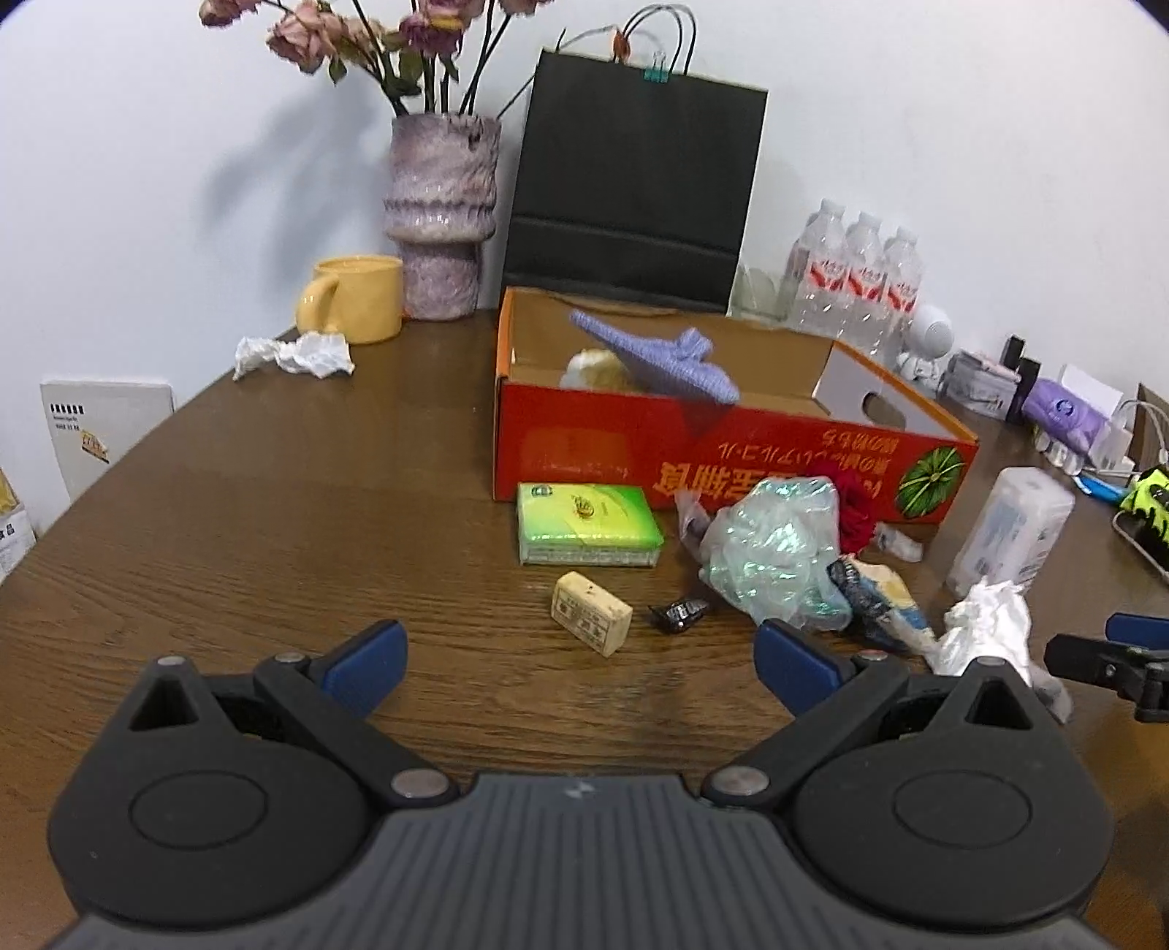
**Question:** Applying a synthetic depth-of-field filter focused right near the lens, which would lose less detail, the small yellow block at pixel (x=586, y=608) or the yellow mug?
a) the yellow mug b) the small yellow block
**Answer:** b) the small yellow block

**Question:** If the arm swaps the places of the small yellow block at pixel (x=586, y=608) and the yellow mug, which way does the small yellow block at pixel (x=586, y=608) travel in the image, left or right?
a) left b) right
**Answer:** a) left

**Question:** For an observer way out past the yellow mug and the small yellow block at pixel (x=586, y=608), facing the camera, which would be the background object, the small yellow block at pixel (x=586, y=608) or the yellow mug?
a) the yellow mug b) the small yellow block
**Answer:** b) the small yellow block

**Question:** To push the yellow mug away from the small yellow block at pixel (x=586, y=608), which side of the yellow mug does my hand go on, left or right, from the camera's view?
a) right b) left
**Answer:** a) right

